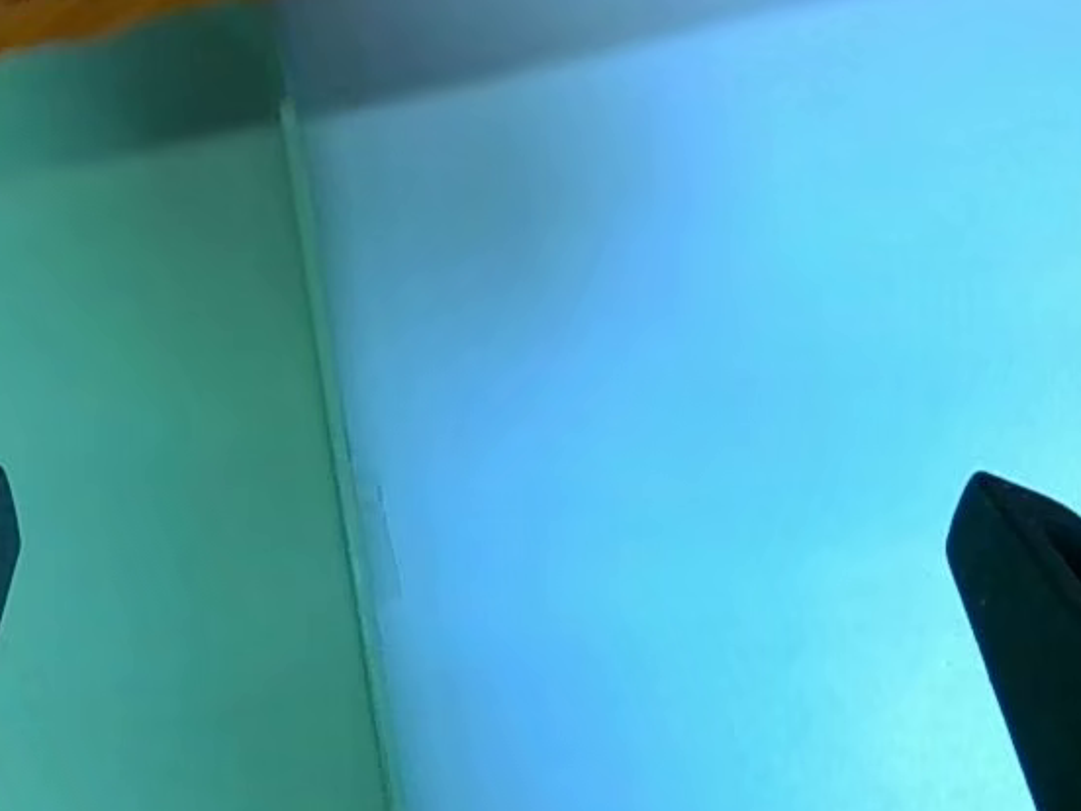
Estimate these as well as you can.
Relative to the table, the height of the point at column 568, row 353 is zero centimetres.
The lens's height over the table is thirty-one centimetres.
